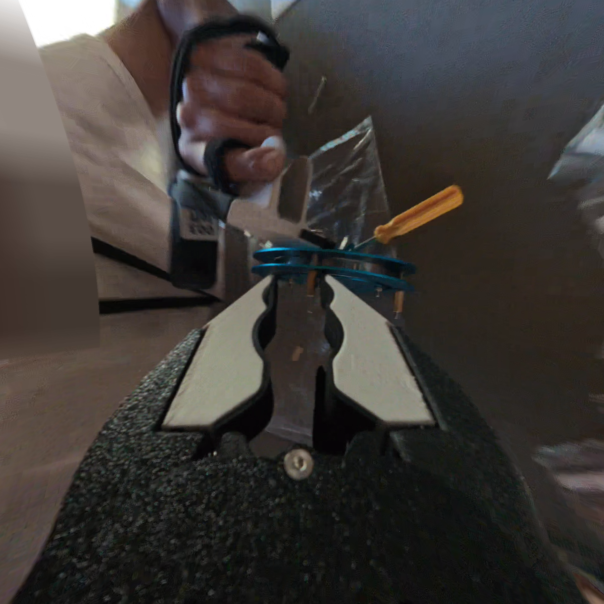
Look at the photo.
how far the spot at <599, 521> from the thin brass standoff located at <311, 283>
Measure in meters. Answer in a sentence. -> Measured point to point, the spot at <599, 521> and the thin brass standoff located at <311, 283> are 0.224 m apart.
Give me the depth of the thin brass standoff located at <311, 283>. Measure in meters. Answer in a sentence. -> The thin brass standoff located at <311, 283> has a depth from the camera of 0.146 m.
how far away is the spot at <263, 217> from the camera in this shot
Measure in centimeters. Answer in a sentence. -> The spot at <263, 217> has a depth from the camera of 14.7 cm.
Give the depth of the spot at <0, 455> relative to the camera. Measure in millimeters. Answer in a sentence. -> Along the camera's viewing axis, the spot at <0, 455> is 188 mm out.
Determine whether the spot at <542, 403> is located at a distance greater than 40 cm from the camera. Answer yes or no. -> No.
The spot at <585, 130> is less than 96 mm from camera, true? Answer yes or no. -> No.
